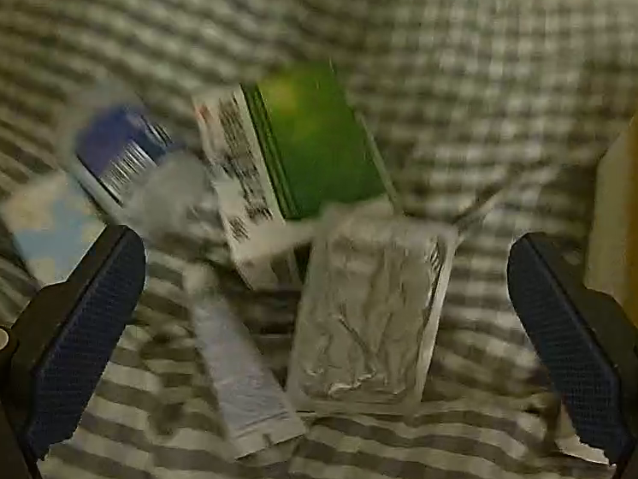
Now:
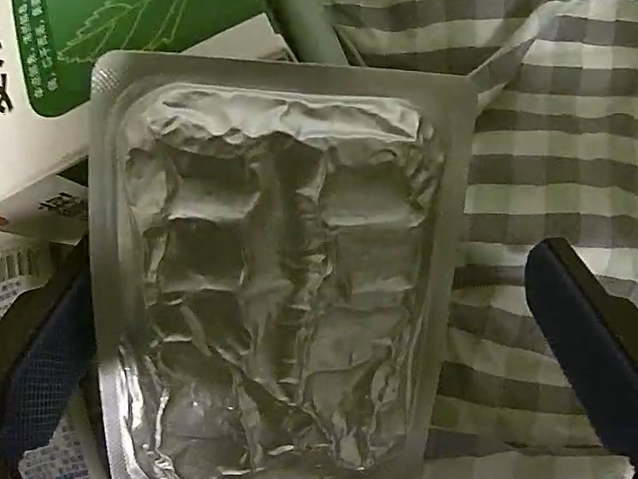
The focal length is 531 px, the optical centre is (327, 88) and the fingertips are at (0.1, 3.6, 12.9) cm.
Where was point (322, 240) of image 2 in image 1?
[397, 284]
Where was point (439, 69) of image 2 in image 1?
[441, 221]
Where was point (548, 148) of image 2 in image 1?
[489, 265]
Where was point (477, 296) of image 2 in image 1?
[447, 333]
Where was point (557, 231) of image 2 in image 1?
[489, 304]
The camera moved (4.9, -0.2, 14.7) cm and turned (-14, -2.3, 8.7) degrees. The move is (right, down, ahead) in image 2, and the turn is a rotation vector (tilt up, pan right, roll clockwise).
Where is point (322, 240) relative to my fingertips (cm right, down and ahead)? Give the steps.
In image 1: (397, 284)
Lens distortion: too large to triangulate
Depth by eye ≈ 8.3 cm
Right of the camera = (x - centre x) · depth / focal length = (322 - 327) · 8.3 / 531 = -0.1 cm
Down from the camera = (y - centre y) · depth / focal length = (240 - 88) · 8.3 / 531 = 2.4 cm
Offset = (right, down, depth) - fingertips = (-0.1, 2.4, 8.3) - (0.1, 3.6, 12.9) = (-0.2, -1.2, -4.6) cm
Between the fingers? no
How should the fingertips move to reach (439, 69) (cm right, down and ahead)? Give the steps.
In image 1: (441, 221)
Lens distortion: too large to triangulate
Depth by eye ≈ 16.1 cm
Right of the camera = (x - centre x) · depth / focal length = (439 - 327) · 16.1 / 531 = 3.4 cm
Down from the camera = (y - centre y) · depth / focal length = (69 - 88) · 16.1 / 531 = -0.6 cm
Offset = (right, down, depth) - fingertips = (3.4, -0.6, 16.1) - (0.1, 3.6, 12.9) = (3.3, -4.2, 3.2) cm
Between the fingers? no
